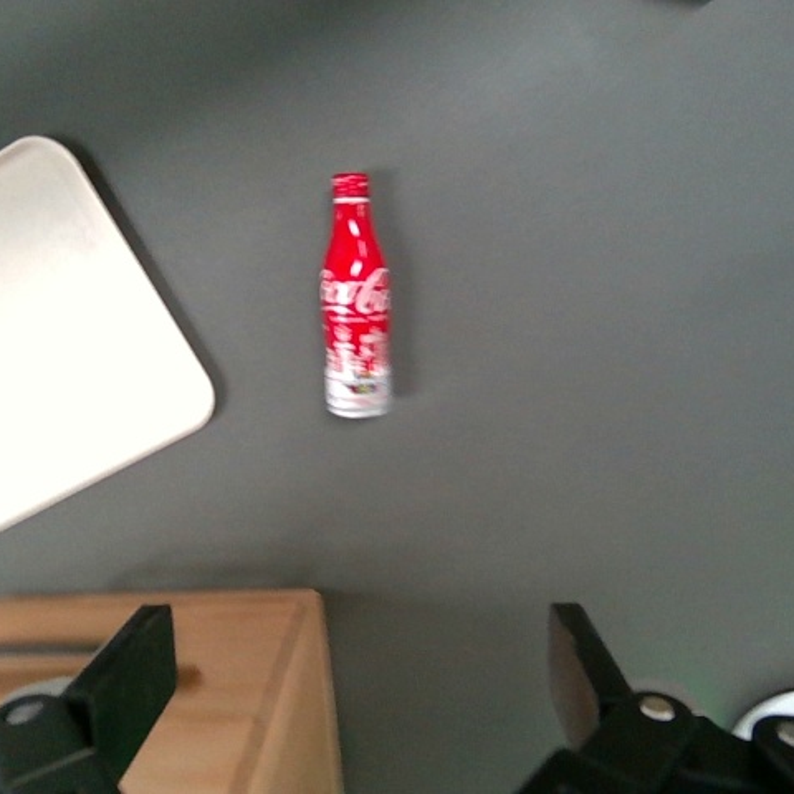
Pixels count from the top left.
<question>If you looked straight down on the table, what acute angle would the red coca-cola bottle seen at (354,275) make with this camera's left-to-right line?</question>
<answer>Roughly 89°.</answer>
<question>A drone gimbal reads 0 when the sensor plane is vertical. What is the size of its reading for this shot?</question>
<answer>Roughly 75°.</answer>
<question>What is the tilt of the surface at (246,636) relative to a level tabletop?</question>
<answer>Roughly 89°.</answer>
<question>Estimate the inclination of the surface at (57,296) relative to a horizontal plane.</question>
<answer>Roughly 0°.</answer>
